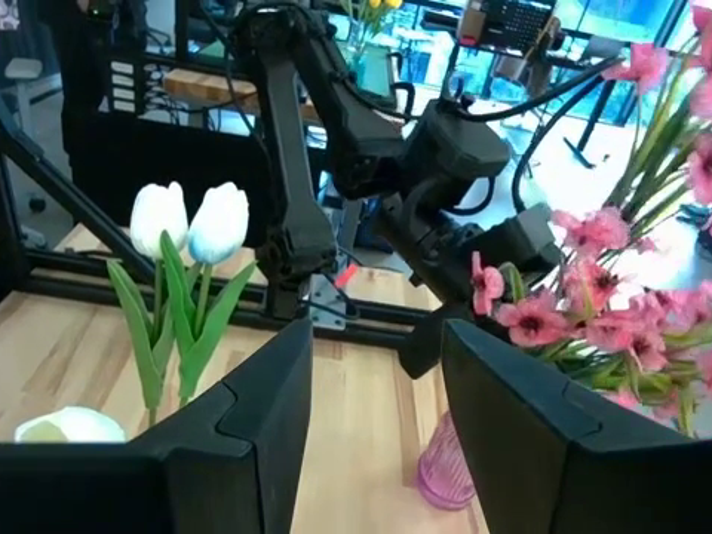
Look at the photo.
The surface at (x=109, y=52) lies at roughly 1756 millimetres from the camera.
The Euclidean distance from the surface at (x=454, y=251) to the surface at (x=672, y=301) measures 152 millimetres.
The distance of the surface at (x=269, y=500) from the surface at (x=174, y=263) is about 248 millimetres.
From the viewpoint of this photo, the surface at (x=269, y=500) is 66 millimetres away.
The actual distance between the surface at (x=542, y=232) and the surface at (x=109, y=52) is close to 1926 millimetres.
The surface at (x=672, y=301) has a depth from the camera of 268 millimetres.
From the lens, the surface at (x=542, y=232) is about 349 millimetres away.
